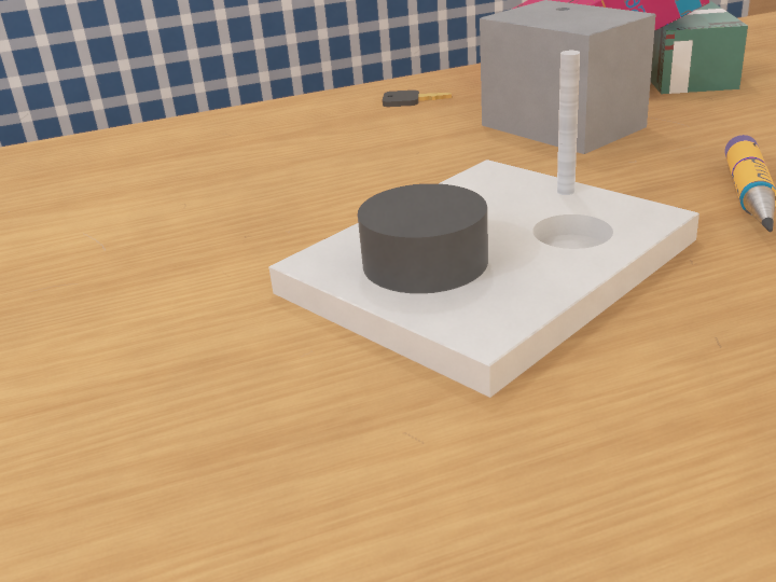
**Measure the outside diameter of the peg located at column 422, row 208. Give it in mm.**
49

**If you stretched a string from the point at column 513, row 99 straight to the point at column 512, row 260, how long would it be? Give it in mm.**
180

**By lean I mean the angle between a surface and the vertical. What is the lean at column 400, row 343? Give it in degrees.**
0

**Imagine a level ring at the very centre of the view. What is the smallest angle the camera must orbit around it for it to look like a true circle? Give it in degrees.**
60

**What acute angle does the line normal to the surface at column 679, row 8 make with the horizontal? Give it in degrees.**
0

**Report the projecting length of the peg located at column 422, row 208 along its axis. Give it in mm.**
23

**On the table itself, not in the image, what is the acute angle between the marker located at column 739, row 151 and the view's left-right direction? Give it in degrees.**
77

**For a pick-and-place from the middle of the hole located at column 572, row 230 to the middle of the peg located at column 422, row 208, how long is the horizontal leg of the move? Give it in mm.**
64

